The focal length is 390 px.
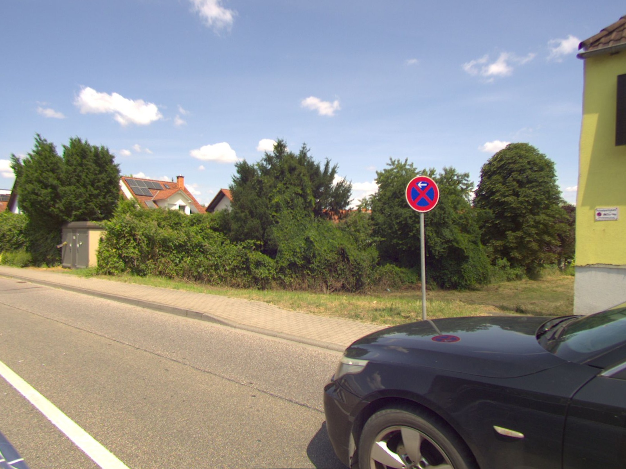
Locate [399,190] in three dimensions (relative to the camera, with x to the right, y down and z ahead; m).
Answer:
(5.76, -2.82, 26.33)

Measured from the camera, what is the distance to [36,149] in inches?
702

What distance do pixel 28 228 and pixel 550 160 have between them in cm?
3927

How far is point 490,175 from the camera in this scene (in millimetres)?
37757

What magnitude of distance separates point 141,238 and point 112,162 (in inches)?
296

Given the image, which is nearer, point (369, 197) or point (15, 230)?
point (15, 230)

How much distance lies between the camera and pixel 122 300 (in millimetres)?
9328

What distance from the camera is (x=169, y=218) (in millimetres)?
21137

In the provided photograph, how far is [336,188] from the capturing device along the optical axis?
77.3 ft

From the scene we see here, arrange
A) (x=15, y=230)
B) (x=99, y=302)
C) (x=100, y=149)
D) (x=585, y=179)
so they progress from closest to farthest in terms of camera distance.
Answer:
(x=585, y=179) < (x=99, y=302) < (x=100, y=149) < (x=15, y=230)

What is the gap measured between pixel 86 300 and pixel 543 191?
35607 millimetres

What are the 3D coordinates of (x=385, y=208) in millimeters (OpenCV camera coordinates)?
(5098, -1835, 27928)

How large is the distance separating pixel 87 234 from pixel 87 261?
3.88 ft

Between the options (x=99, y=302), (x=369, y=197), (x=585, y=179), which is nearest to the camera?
(x=585, y=179)

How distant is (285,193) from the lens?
20.8 m

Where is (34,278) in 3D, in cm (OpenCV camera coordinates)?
(-1079, 165, 1458)

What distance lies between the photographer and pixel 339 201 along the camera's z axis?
78.2 ft

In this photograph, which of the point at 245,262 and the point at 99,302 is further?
the point at 245,262

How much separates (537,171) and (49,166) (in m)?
36.0

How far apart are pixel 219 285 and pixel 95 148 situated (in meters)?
8.91

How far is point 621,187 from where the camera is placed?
21.3ft

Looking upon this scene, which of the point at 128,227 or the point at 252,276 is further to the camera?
the point at 252,276

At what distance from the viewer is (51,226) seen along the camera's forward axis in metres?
18.5
